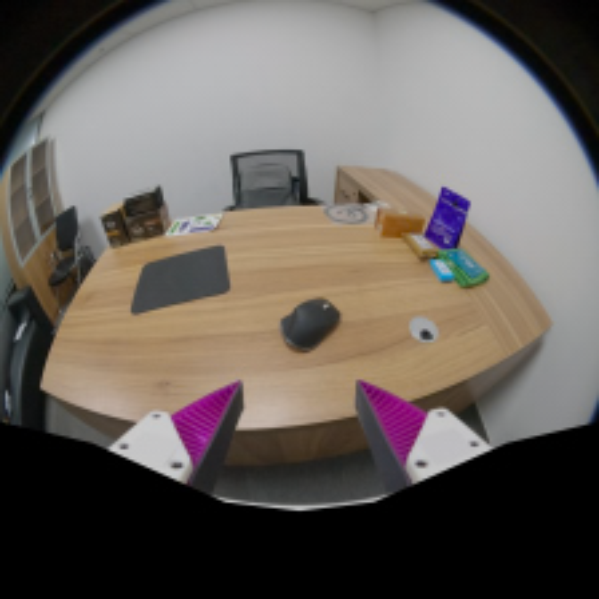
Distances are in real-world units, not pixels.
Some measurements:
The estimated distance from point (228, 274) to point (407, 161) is 1.52 m.
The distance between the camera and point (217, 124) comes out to 1.34 m.
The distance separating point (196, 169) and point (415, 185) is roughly 1.65 m.
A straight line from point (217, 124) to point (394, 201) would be 1.44 m long.
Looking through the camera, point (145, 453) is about 0.06 m away.
